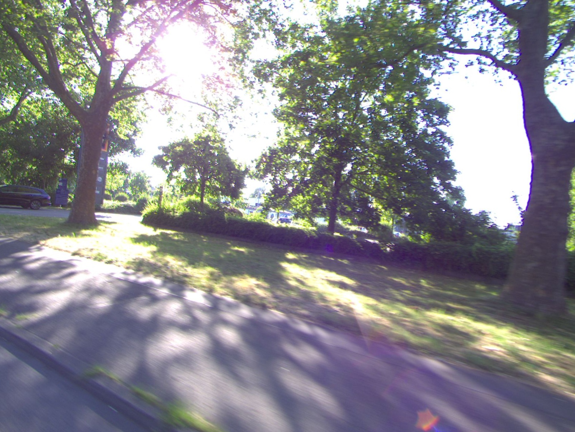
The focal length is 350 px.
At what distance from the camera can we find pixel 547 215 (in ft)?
22.4

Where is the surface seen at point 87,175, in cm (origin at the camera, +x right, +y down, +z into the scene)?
(-871, -167, 1570)

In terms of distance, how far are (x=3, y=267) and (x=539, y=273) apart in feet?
34.5

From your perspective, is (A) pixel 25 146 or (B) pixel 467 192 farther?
(A) pixel 25 146

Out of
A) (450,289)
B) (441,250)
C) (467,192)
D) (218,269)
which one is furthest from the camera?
(467,192)

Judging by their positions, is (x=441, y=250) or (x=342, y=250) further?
(x=342, y=250)

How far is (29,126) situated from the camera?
3515 cm

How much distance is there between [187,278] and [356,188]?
1435cm

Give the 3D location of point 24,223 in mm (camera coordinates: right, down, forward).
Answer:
(-12000, 317, 16448)

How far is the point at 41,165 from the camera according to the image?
103ft

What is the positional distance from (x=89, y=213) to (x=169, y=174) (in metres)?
10.0

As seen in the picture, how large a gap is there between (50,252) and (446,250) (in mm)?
13245

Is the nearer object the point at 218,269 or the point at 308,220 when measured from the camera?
the point at 218,269

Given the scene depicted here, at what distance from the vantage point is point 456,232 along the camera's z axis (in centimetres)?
1540

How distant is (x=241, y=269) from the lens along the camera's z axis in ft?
31.6

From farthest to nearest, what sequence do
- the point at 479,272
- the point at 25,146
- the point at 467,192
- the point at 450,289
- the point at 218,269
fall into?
1. the point at 25,146
2. the point at 467,192
3. the point at 479,272
4. the point at 450,289
5. the point at 218,269

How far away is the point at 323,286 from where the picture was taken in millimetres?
8509

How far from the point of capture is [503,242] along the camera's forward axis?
14.0 metres

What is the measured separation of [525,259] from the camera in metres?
7.02

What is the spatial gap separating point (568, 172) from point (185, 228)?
19104 mm

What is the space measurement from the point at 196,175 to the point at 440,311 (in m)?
21.3

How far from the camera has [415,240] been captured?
17.7 m

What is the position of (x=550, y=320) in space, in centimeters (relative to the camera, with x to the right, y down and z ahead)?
(493, 188, 650)
